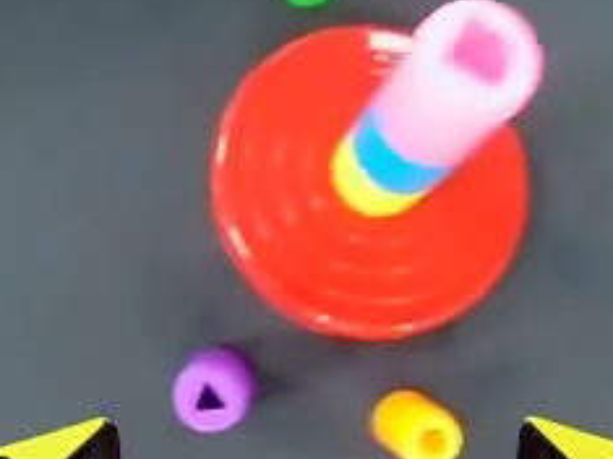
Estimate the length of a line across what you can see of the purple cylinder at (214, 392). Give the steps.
Actual size ≈ 3.4 cm
Edges: (186, 363), (241, 419)
Size in pixels = √((241 - 186)² + (419 - 363)²) = 78 px
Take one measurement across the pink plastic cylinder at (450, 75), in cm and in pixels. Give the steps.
Actual size ≈ 3.5 cm
Edges: (415, 34), (497, 129)
Size in pixels = √((497 - 415)² + (129 - 34)²) = 125 px
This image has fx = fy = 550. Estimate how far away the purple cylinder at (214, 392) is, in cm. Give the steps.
Depth = focal length × actual size / size in pixels = 550 × 3.4 / 78 = 24.0 cm
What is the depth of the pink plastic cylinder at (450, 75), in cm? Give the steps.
Depth = focal length × actual size / size in pixels = 550 × 3.5 / 125 = 15.4 cm
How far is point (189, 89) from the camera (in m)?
0.298
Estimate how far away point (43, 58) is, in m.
0.289
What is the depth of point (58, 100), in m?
0.287
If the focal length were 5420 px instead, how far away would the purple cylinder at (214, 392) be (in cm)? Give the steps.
Depth = focal length × actual size / size in pixels = 5420 × 3.4 / 78 = 236.3 cm
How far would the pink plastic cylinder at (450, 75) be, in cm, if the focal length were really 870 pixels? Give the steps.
Depth = focal length × actual size / size in pixels = 870 × 3.5 / 125 = 24.4 cm
